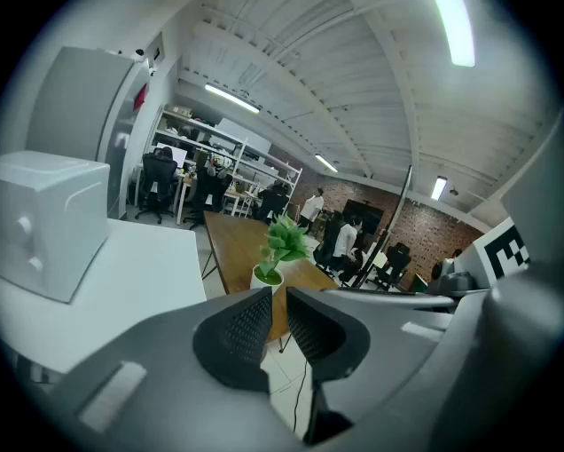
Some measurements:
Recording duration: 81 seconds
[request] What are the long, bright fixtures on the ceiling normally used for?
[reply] Lighting the room
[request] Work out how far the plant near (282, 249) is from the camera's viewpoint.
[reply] 0.38 m
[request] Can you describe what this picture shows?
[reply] A gripper reaches toward a small potted plant in a workshop-like office with a wooden table, shelves, black chairs, a brick wall and a few people in the background.
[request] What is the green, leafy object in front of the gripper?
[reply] It is a small potted plant.
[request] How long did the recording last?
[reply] 81 seconds
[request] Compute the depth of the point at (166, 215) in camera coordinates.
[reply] 1.90 m
